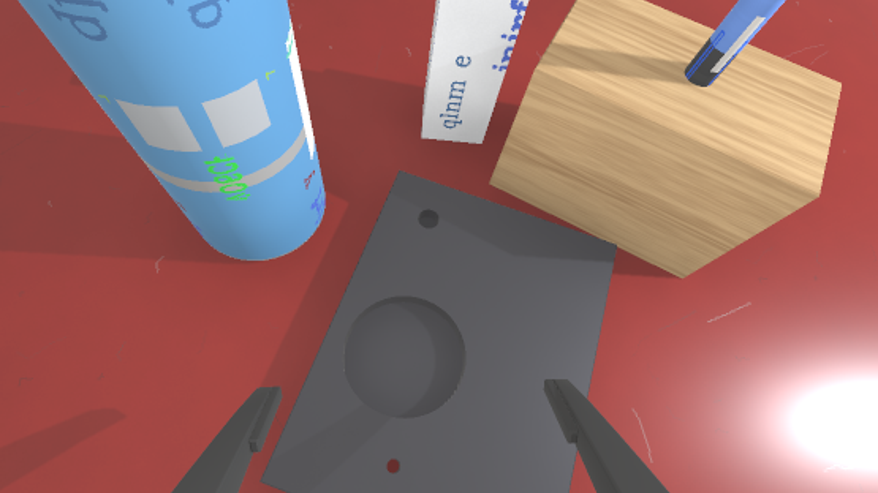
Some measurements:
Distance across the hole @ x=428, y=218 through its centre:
0.9 centimeters
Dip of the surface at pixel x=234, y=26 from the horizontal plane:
90 deg
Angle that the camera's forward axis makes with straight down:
27 deg
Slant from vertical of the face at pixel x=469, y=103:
0 deg
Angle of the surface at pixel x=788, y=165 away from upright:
90 deg
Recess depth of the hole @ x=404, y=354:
0.7 centimeters
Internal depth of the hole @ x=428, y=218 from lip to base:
0.6 centimeters
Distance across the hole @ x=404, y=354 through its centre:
4.4 centimeters
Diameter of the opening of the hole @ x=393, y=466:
0.5 centimeters
